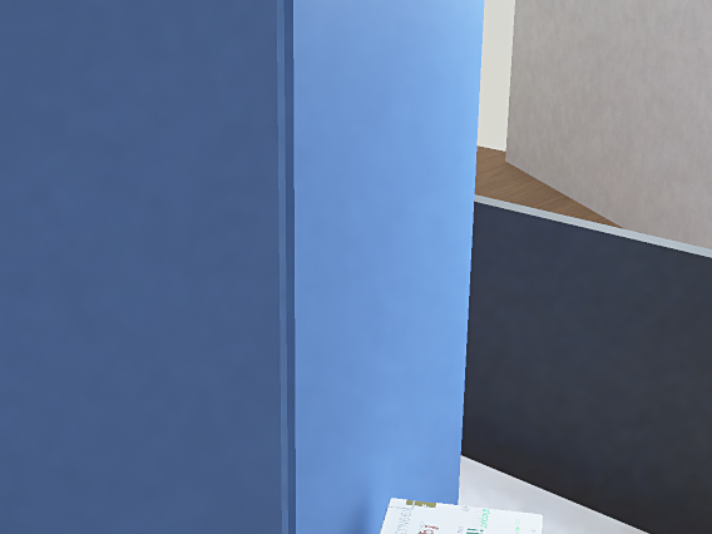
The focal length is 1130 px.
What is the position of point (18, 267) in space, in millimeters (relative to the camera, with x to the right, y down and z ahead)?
(-140, 0, 466)

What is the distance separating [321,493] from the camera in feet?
1.650

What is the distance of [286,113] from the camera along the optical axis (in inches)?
16.38

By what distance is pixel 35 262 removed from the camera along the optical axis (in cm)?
46.2

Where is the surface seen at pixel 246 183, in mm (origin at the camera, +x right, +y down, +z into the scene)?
(-41, -31, 422)

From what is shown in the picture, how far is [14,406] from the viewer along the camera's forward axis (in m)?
0.489

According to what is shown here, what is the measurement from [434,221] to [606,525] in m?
0.417

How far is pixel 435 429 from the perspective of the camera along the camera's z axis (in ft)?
2.402

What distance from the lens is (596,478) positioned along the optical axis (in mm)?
1048

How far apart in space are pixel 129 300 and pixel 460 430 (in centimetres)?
41.7

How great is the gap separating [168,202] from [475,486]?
643 mm

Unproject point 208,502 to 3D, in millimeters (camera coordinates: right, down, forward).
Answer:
(-62, 99, 473)

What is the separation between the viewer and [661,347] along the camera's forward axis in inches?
38.16

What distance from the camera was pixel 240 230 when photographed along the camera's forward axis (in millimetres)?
429

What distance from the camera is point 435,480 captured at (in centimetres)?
75.2
